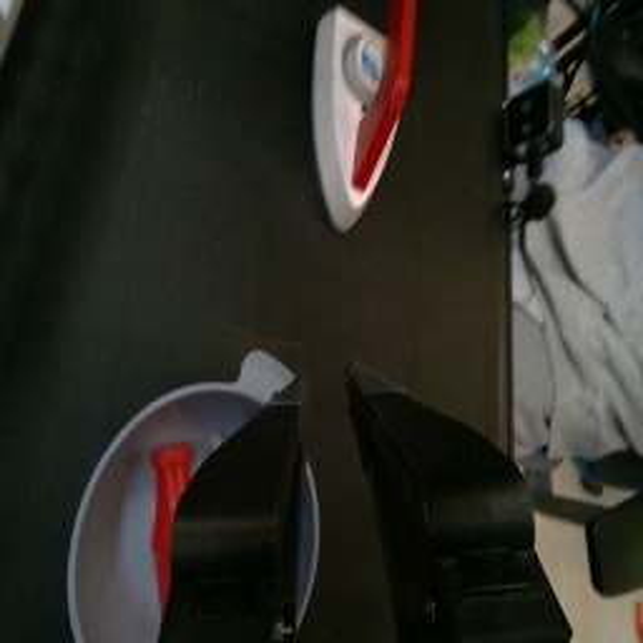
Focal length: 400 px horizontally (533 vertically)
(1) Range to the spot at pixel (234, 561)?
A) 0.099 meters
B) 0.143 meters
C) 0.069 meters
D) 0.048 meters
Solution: C
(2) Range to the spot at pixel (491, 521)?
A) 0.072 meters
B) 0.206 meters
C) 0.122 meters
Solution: A
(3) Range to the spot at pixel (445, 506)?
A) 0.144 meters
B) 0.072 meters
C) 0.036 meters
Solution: B
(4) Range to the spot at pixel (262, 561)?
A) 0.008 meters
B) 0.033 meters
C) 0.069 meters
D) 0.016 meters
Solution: C
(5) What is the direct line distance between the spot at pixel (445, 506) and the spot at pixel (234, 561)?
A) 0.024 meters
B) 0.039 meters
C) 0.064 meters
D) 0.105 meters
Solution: B
